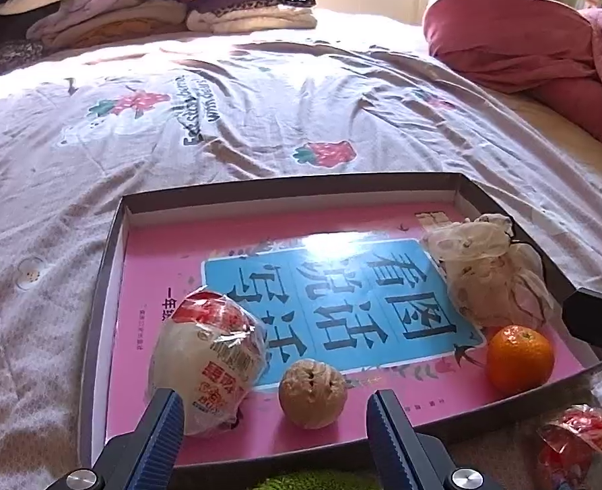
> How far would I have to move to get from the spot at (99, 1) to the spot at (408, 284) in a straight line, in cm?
~117.4cm
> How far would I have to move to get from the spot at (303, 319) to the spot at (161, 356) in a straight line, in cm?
~10.2cm
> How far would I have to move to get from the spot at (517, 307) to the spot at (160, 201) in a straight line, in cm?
~26.8cm
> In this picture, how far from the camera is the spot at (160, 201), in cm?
31.4cm, roughly.
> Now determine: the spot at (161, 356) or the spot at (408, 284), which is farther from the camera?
The spot at (408, 284) sits farther back.
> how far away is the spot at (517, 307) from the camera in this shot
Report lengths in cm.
It's about 23.3cm away.
